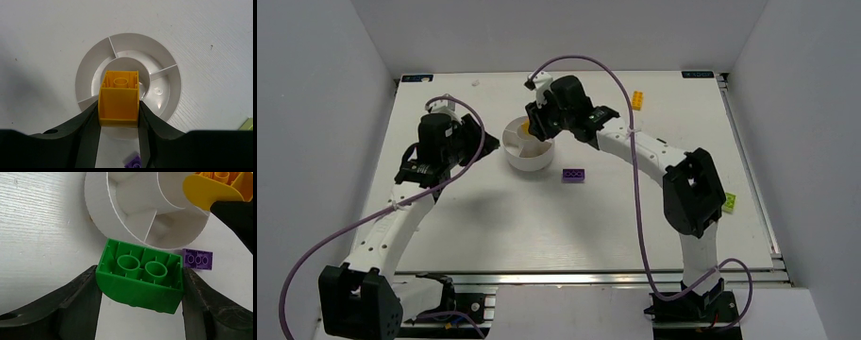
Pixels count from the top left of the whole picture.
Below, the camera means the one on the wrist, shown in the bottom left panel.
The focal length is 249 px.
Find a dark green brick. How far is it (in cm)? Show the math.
Pixel: (141, 275)
Opposite edges: (133, 306), (148, 247)
Size in the image = √((148 - 133)² + (306 - 247)²) = 61 px
Actual size ≈ 3.6 cm
Depth = focal length × actual size / size in the image = 249 × 3.6 / 61 = 14.7 cm
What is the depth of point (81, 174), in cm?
32.3
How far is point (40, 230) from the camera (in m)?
0.294
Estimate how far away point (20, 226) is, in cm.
28.2
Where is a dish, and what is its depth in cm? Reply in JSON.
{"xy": [102, 191], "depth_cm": 25.2}
